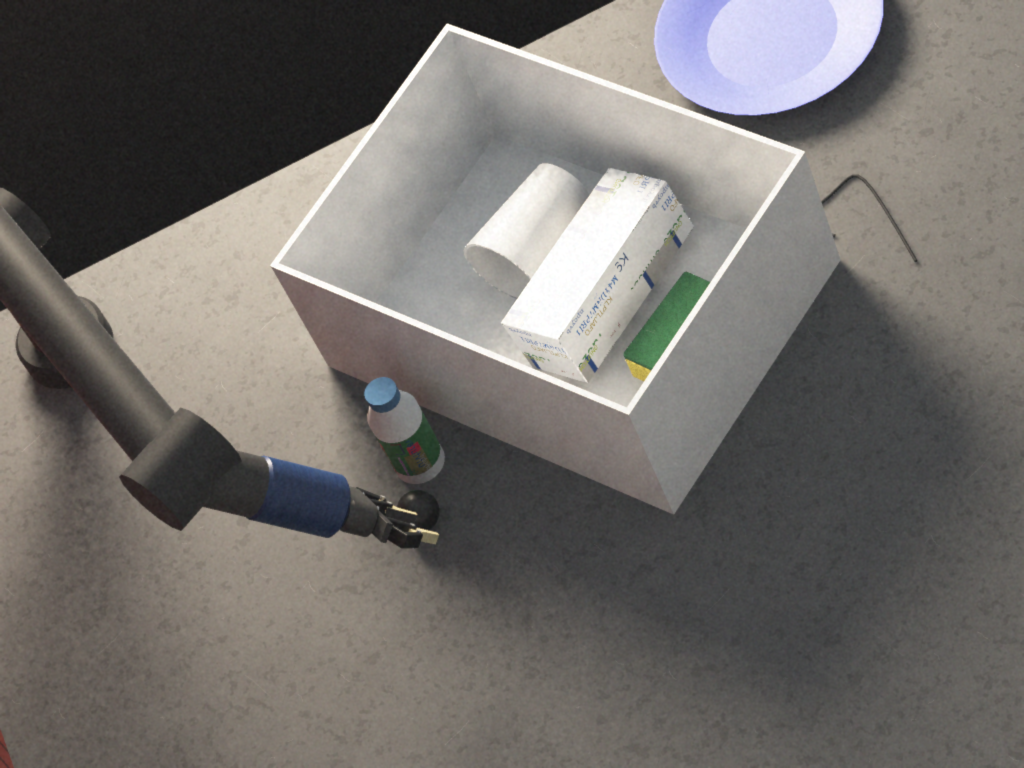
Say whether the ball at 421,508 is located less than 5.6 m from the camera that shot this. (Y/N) Y
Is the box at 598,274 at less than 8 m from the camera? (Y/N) Y
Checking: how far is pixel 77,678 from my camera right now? around 3.07 m
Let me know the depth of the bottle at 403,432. around 3.01 m
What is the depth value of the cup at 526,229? around 3.11 m
